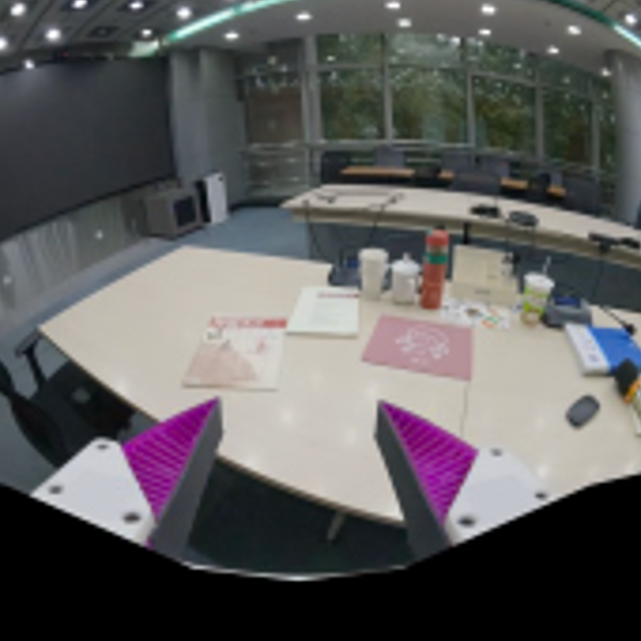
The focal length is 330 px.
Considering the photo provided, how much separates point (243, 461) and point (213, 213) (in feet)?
15.200

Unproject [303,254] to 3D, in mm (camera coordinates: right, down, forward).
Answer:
(-170, -673, 3334)

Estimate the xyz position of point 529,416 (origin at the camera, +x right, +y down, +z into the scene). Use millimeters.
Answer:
(429, 209, 552)

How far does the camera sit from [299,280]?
44.66 inches

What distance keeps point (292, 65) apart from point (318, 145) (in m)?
1.513

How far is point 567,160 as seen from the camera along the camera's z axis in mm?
3846

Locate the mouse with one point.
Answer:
(578, 412)

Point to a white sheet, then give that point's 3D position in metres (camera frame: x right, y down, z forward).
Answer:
(329, 314), at (0.027, -0.015, 0.915)

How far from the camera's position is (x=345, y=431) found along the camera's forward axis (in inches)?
23.01

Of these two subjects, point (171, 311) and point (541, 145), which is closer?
point (171, 311)

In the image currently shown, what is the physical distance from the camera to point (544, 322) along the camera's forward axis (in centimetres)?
81.1

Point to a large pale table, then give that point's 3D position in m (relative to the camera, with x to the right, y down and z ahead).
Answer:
(292,390), at (-0.058, 0.148, 0.685)

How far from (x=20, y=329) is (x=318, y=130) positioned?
207.08 inches

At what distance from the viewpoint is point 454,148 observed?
4470mm

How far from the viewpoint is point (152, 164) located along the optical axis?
13.070ft

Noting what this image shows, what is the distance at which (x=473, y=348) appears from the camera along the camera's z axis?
76.3 cm

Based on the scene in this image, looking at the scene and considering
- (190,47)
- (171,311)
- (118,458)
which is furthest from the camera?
(190,47)

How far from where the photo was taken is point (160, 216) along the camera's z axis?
411.0 centimetres

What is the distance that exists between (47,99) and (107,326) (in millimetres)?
3839

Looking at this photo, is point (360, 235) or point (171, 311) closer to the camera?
point (171, 311)
